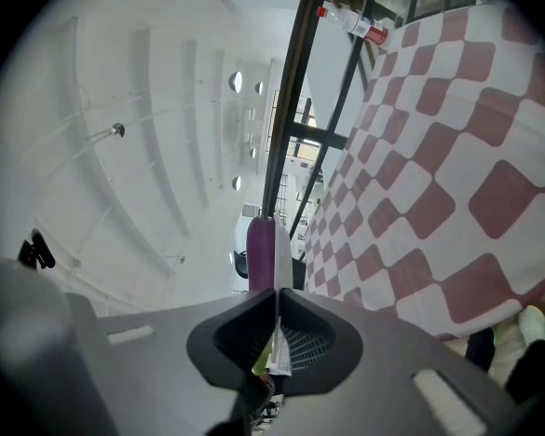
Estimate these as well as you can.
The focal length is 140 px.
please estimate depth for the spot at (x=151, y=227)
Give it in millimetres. approximately 3058 mm
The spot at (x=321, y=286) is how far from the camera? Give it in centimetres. approximately 50.8 cm
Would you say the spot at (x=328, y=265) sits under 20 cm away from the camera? no
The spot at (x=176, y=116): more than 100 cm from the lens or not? yes
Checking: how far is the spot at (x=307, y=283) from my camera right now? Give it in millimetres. approximately 666 mm
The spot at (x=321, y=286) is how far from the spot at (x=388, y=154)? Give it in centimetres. approximately 50.2 cm
